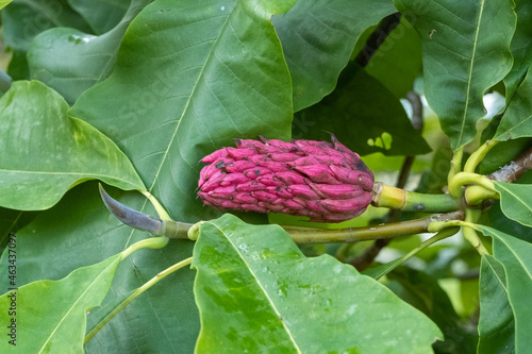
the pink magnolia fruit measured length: 10.2 cm
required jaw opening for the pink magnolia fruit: 4.2 cm
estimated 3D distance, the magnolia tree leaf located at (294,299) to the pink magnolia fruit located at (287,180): 9.7 cm
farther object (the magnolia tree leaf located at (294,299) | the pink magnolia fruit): The pink magnolia fruit
